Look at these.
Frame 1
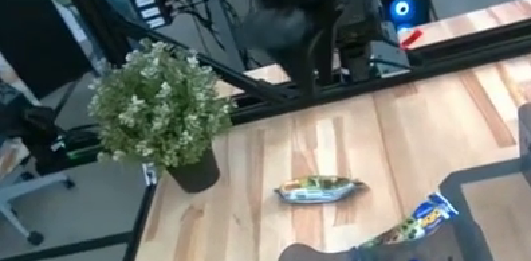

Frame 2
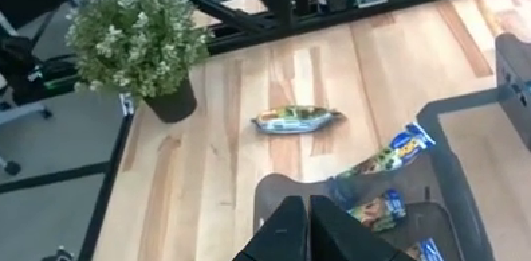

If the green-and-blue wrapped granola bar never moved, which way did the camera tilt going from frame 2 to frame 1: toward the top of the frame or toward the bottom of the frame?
toward the top of the frame
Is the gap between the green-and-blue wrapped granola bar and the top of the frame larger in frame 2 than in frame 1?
no
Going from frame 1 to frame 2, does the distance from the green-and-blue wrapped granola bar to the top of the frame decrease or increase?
decrease
